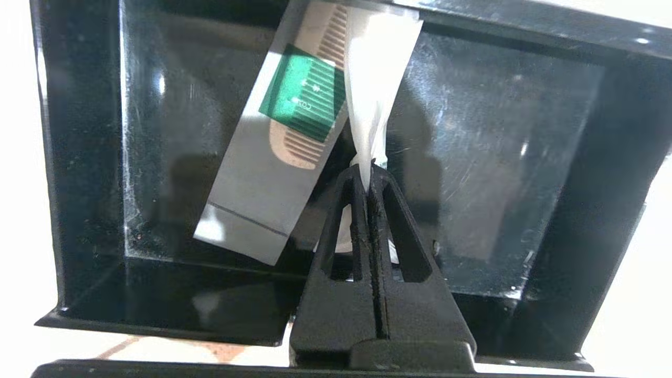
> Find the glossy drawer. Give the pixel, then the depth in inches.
(499, 158), 6.1 inches
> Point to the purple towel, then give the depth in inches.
There isn't a purple towel in this view.
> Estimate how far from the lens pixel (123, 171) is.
Roughly 5.9 inches
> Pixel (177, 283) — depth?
Roughly 5.9 inches
